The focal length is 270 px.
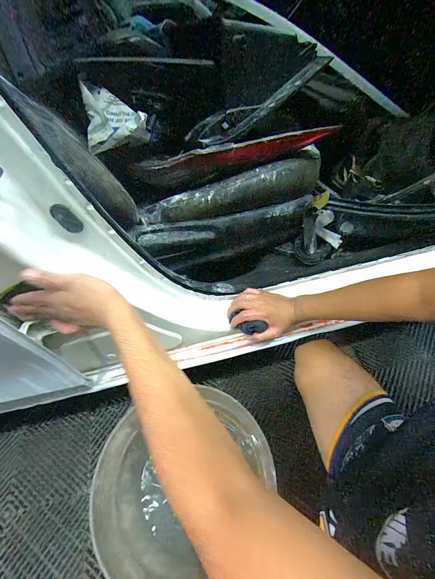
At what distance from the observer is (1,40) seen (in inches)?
14.95

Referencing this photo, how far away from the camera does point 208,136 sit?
0.51 meters

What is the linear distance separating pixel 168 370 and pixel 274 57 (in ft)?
1.94

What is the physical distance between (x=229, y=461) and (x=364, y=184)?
0.66 m

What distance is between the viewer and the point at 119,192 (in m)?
0.47

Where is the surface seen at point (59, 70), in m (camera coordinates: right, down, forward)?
(-0.269, -0.372, 0.451)

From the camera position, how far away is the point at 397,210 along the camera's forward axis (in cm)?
58.0

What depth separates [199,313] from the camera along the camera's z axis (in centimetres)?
57.8

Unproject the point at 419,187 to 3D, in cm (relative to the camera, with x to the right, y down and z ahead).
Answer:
(41.1, -20.7, 53.9)

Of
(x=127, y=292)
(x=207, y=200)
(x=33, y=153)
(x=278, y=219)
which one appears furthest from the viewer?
(x=278, y=219)

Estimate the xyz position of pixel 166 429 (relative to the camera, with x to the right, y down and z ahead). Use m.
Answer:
(-0.048, 0.131, 0.248)

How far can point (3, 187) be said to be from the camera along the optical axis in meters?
0.32

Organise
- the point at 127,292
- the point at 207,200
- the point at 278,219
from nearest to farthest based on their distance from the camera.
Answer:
the point at 127,292
the point at 207,200
the point at 278,219

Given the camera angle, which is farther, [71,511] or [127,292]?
[71,511]

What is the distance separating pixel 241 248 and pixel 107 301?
0.38 meters

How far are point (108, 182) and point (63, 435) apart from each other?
744 mm

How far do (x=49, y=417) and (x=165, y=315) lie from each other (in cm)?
59.3

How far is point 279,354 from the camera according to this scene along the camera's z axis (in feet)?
2.88

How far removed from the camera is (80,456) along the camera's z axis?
743 mm

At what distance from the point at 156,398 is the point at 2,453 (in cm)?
80.8

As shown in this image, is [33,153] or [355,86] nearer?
[33,153]

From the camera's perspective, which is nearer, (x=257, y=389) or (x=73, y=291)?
(x=73, y=291)

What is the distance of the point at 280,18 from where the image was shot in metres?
0.46
